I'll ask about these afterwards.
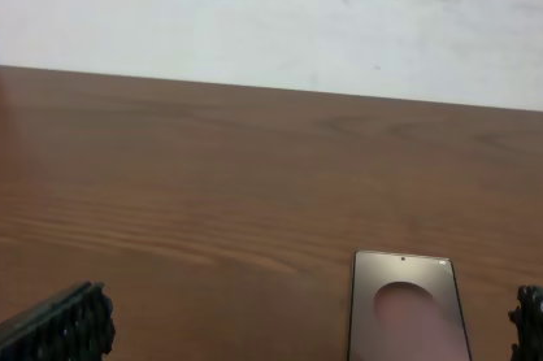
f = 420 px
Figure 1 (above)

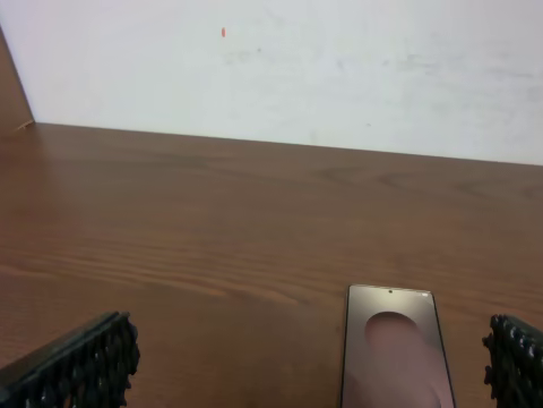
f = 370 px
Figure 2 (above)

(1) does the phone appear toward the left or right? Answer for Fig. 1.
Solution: right
